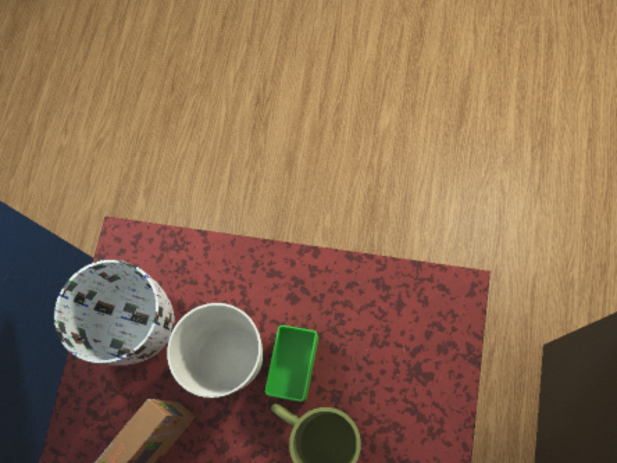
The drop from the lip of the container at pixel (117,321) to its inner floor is 0.102 m.
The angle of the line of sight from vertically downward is 18 degrees.
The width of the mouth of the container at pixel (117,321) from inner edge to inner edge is 0.127 m.
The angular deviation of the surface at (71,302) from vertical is 2 degrees.
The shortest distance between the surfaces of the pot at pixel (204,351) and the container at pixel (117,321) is 0.024 m.
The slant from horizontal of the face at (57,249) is 90 degrees.
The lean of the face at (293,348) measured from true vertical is 90 degrees.
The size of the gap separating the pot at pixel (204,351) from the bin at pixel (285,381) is 0.012 m.
